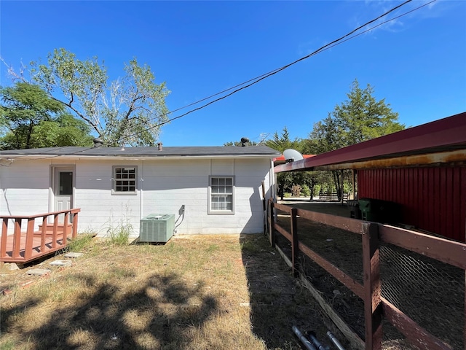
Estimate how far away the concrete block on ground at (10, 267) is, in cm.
455.5
